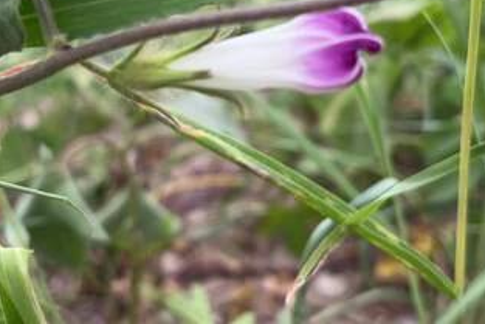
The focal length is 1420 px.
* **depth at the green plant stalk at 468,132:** 24.6 centimetres
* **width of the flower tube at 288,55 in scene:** 1.0 centimetres
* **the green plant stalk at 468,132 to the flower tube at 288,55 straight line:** 4.3 centimetres
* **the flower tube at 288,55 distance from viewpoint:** 22.0 centimetres
